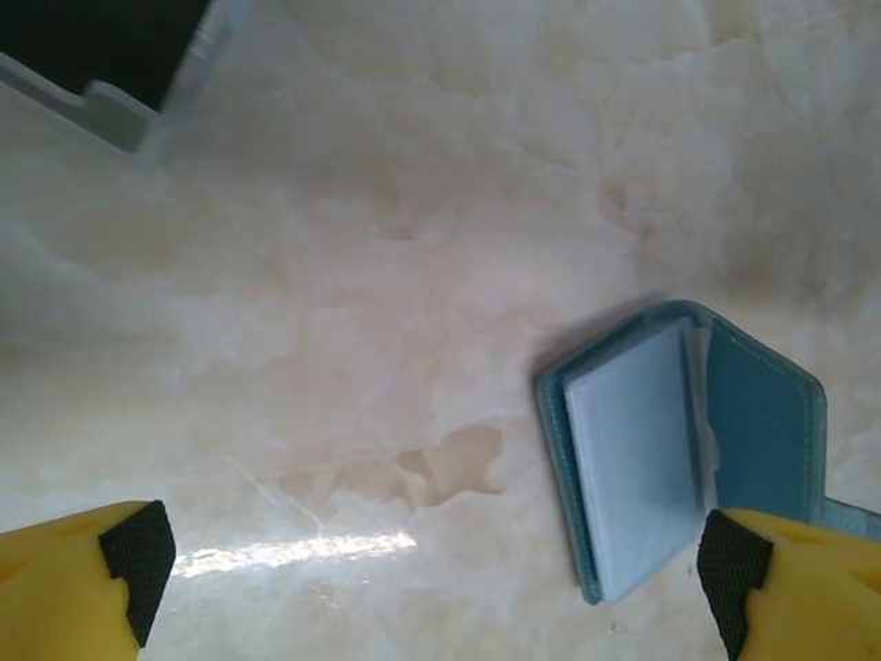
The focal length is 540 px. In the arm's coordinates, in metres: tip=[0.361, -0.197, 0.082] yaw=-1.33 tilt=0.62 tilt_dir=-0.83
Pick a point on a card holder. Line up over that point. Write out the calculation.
Card holder: at (763, 412)
Spot straight below the gripper: (307, 422)
Offset right in the image: about 0.142 m
Offset up in the image: about -0.006 m
Image right, in the arm's axes = (cos(yaw), sin(yaw)) = (cos(-1.33), sin(-1.33)) = (0.238, -0.971)
Image up, in the arm's axes = (-sin(yaw), cos(yaw)) = (0.971, 0.238)
Move = offset right * image right + offset up * image up = 0.142 * (0.238, -0.971) + (-0.006) * (0.971, 0.238) = (0.028, -0.139) m
New position = tip + move = (0.361, -0.197) + (0.028, -0.139) = (0.389, -0.336) m
Length of the move = sqrt(0.028^2 + (-0.139)^2) = 0.142 m
Lined up to begin with (within 0.02 m)? 0.142 >= 0.02, so no
